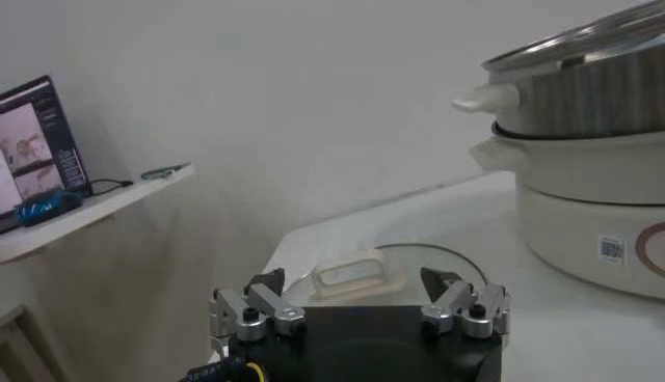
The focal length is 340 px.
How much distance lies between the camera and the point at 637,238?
0.257 metres

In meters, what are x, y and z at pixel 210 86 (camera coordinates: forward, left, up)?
(0.705, 0.260, 0.223)

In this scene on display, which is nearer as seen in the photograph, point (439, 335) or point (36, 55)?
point (439, 335)

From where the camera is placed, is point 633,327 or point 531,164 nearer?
point 633,327

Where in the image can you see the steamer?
(582, 176)

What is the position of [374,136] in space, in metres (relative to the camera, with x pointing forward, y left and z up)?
(0.687, -0.078, 0.116)

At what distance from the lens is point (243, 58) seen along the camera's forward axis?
2.228ft

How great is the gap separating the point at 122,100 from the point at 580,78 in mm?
824

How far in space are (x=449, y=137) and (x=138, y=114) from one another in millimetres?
664

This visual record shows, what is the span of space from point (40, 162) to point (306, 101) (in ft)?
1.900

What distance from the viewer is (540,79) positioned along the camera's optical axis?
0.886 feet

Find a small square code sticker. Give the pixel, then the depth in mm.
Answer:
[611, 248], 275 mm

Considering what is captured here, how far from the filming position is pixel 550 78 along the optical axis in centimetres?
26.2

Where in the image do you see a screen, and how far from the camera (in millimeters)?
[36,135], 707 millimeters

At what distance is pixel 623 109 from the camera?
0.231 meters

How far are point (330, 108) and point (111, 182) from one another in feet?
1.759

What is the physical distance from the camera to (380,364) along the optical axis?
0.132 meters

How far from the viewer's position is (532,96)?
11.16 inches

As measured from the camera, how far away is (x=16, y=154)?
0.724m
